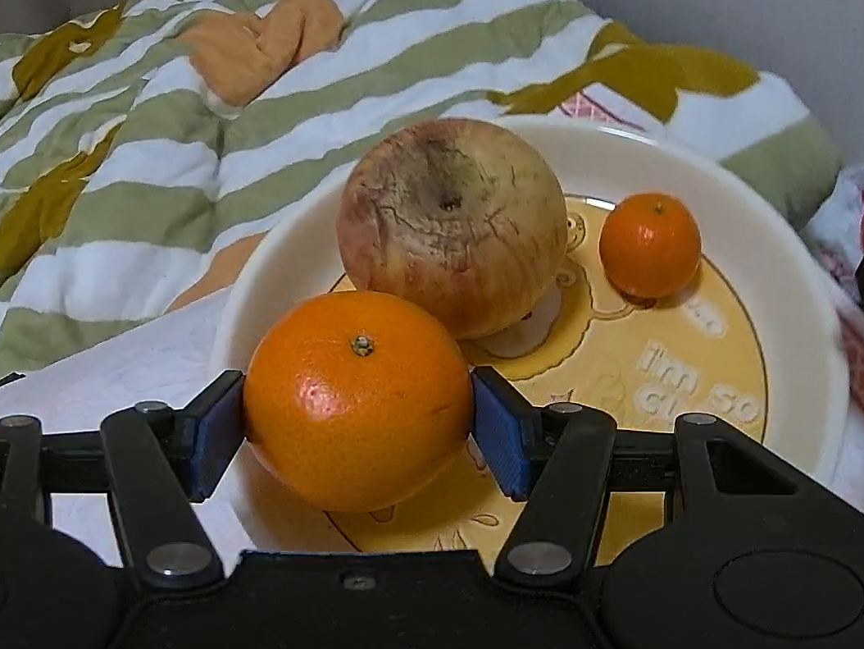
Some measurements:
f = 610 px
Prompt: Give your best guess for how wide the mandarin at (357, 395) is. Give it in inches.
Response: Approximately 2.1 inches.

Prompt: How far off is the mandarin at (357, 395) from whoever took this picture? Give it in inches.
Response: Approximately 5.0 inches.

